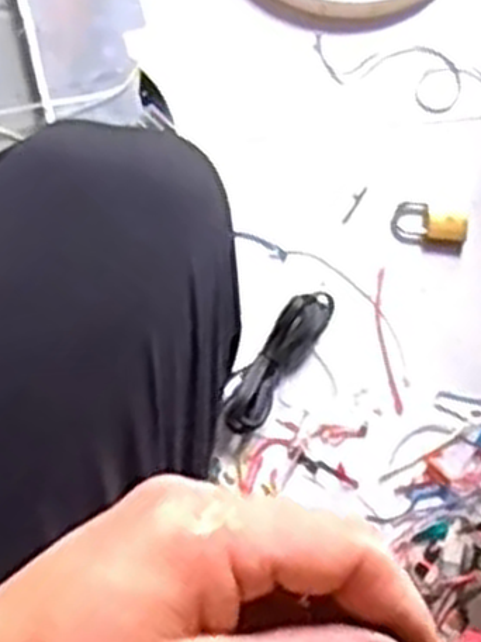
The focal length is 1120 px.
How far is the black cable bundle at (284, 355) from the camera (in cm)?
85.2
